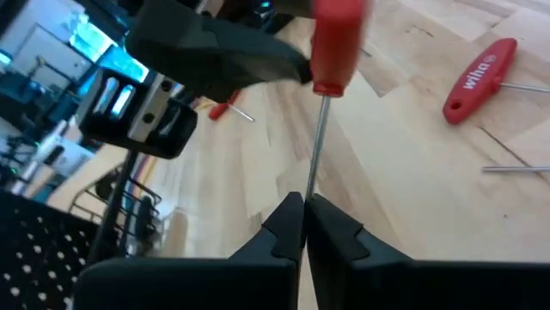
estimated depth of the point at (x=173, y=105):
17 centimetres.
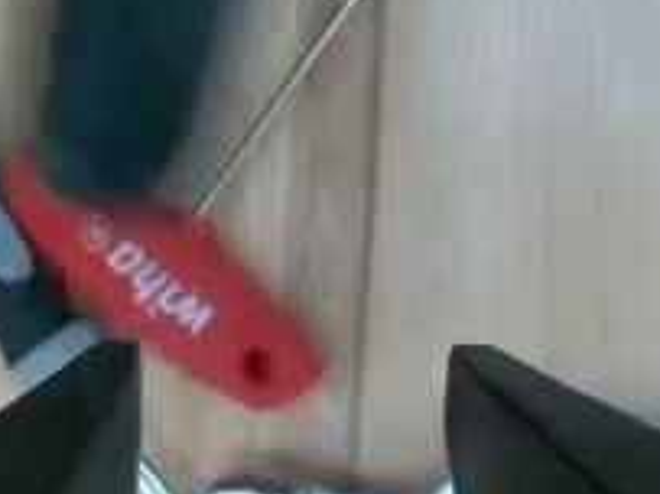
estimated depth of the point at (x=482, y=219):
21 centimetres.
